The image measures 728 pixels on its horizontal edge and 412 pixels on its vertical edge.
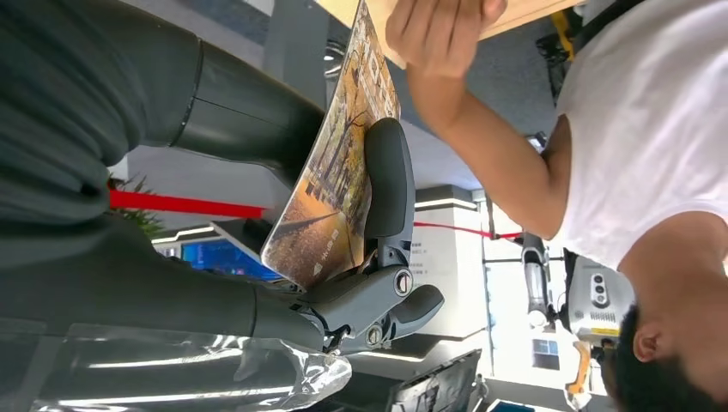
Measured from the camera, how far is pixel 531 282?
1.698 metres
